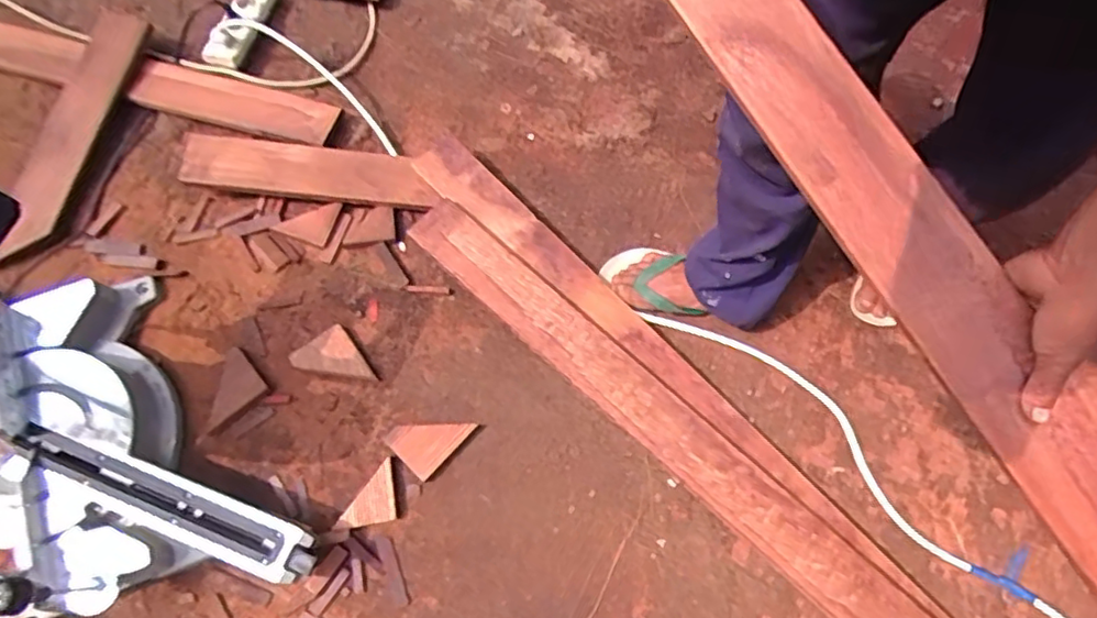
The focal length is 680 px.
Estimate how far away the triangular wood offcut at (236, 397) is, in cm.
96.4
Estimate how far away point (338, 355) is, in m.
0.98
